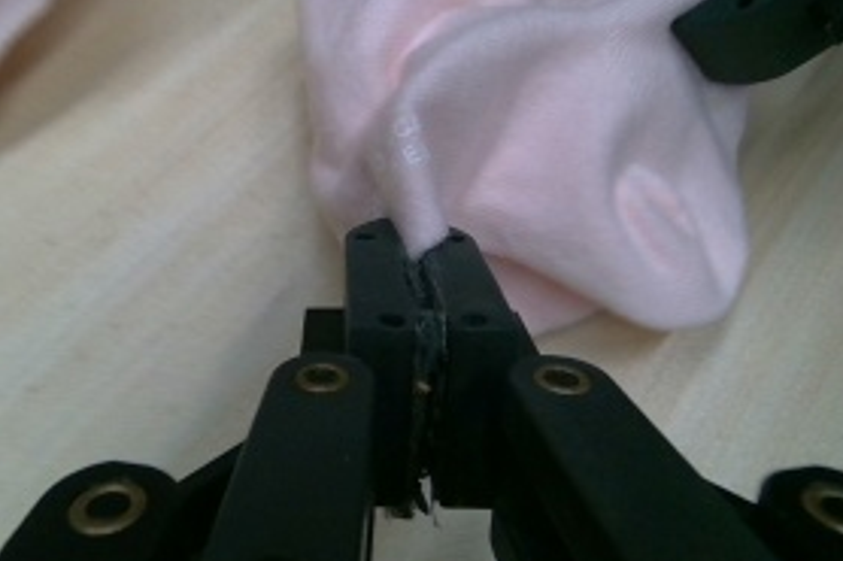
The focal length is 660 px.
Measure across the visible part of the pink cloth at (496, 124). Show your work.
Physical size ~ 8.1 cm
Opposite edges: (313, 124), (744, 124)
Apparent size = 744 - 313 = 431 px
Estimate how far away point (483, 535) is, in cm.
10.9
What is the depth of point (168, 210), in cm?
13.3
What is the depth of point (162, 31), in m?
0.15
